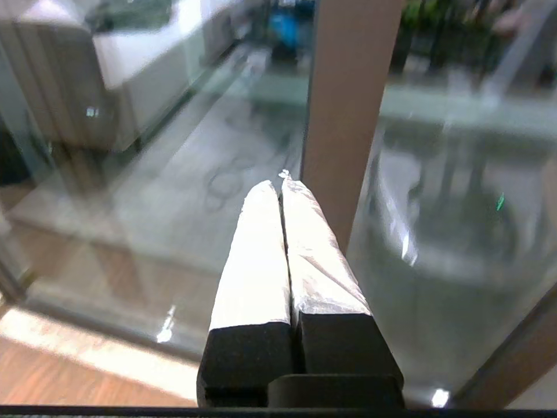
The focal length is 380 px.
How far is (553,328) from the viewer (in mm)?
704

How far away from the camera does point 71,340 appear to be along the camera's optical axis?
1113 mm

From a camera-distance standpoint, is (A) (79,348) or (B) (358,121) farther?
(A) (79,348)

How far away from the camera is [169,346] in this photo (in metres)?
1.128

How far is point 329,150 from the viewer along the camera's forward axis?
1.489 ft

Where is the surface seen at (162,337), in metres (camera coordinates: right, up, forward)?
(-0.361, -0.396, 1.132)

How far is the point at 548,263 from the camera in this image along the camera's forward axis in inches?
23.99

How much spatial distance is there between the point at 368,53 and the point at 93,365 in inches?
44.15

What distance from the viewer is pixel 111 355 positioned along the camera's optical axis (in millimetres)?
1094

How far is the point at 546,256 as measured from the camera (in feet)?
1.971

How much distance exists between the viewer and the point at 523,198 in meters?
0.544

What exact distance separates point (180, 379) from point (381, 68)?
3.305 ft

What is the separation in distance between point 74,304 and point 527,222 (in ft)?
3.928

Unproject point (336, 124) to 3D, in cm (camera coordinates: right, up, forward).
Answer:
(6.2, 9.3, 42.7)

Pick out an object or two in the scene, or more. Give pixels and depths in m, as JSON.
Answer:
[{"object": "stile", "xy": [351, 87], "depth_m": 0.393}]

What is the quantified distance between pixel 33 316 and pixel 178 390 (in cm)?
55.5
